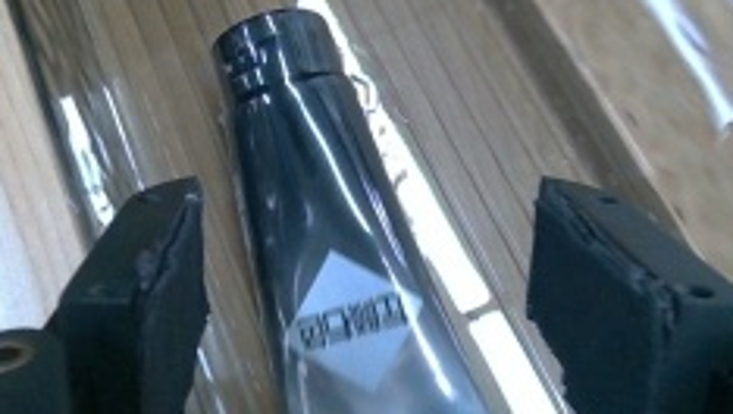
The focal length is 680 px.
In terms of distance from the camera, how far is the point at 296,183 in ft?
0.643

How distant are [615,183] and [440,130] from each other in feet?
0.186

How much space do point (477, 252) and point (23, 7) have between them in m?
0.187

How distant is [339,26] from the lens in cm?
23.7

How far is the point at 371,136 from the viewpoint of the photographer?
0.213 meters

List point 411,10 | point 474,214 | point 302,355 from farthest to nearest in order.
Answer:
1. point 411,10
2. point 474,214
3. point 302,355

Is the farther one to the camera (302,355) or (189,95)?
(189,95)

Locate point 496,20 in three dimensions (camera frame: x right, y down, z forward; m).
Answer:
(0.044, -0.064, 0.236)

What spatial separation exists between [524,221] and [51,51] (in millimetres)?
175

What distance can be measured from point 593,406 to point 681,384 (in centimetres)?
1.5

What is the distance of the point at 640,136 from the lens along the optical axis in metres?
0.223

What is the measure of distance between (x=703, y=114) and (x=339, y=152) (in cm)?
11.8

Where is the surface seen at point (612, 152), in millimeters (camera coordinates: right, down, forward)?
(77, -17, 222)

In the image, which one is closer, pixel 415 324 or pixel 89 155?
pixel 415 324

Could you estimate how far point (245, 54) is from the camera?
0.213 m

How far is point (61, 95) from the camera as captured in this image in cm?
23.2

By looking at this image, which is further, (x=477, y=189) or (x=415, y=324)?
(x=477, y=189)

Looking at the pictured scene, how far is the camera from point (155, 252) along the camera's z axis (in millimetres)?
78

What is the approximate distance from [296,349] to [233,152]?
6.9 centimetres

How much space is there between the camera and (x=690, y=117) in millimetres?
225

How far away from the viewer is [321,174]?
19.6 cm

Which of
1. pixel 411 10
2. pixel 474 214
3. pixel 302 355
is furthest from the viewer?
pixel 411 10

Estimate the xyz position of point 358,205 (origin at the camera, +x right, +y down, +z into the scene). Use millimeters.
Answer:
(-3, 0, 193)
